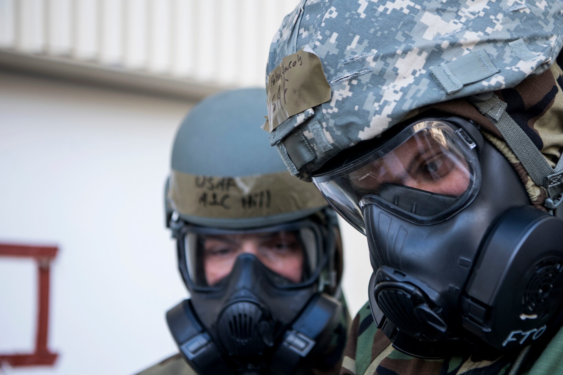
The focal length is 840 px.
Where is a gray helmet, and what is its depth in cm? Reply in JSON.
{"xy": [232, 169], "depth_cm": 113.8}
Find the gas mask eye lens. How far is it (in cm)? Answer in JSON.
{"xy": [407, 175], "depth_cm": 80.1}
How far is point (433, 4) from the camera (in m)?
0.79
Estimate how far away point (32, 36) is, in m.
1.45
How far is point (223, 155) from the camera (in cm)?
114.7
